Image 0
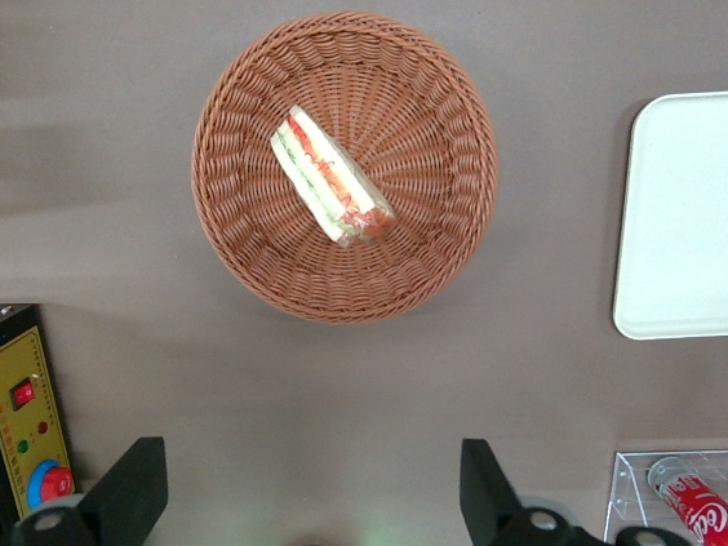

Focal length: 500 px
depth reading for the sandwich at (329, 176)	436 mm
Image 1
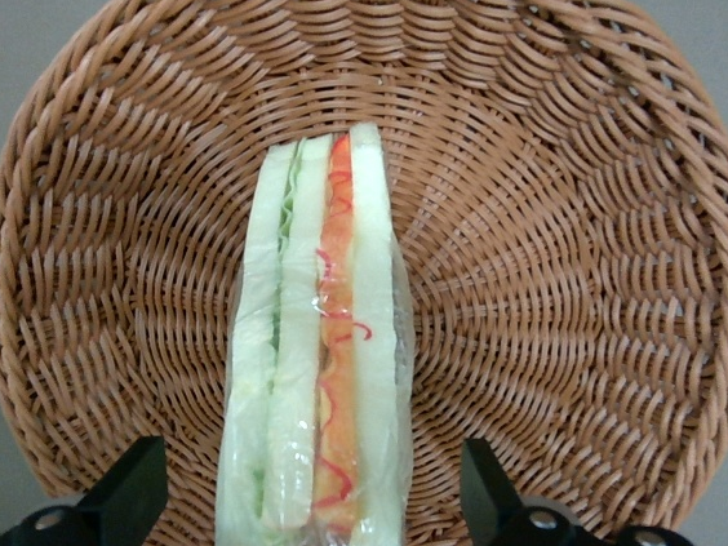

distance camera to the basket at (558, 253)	218 mm
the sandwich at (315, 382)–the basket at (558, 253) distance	132 mm
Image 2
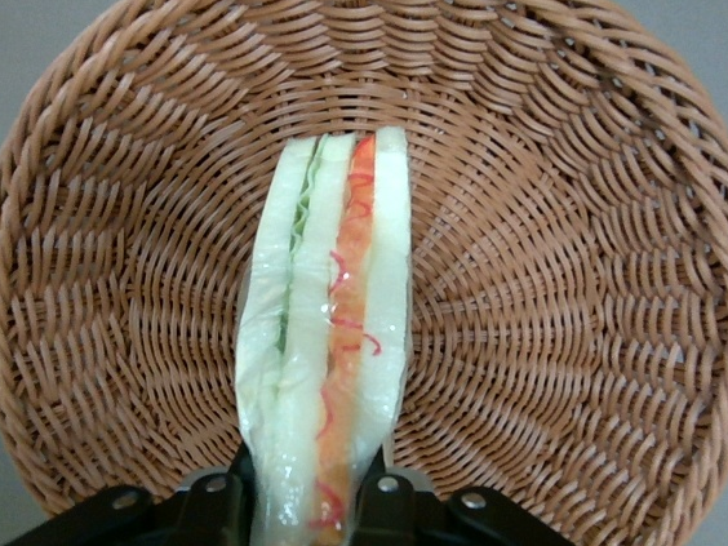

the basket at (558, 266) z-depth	214 mm
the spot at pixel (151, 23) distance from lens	162 mm
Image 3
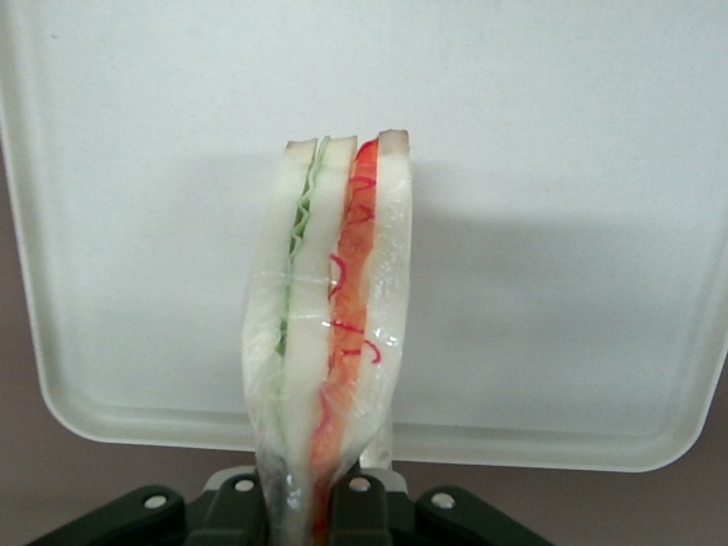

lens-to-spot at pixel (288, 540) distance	120 mm
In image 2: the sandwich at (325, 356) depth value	135 mm
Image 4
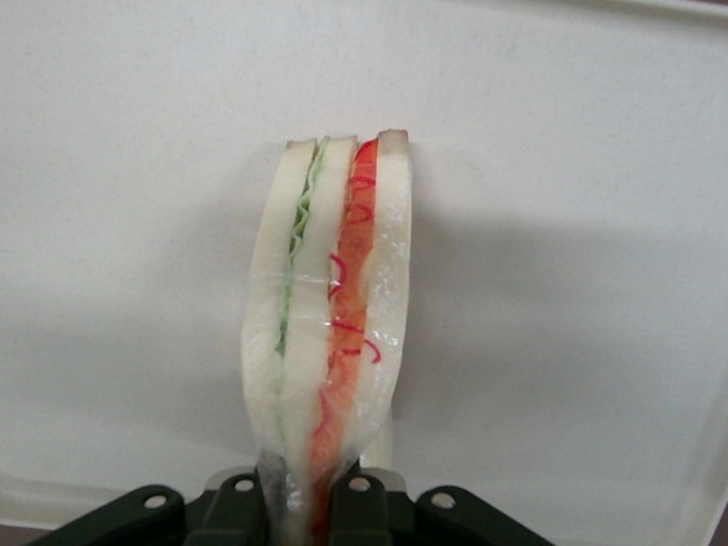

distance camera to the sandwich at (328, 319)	139 mm
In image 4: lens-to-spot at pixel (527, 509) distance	252 mm
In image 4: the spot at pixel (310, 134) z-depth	200 mm
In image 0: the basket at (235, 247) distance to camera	510 mm
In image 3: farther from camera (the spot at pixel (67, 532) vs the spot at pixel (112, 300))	The spot at pixel (112, 300)
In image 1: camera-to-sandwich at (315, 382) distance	137 mm
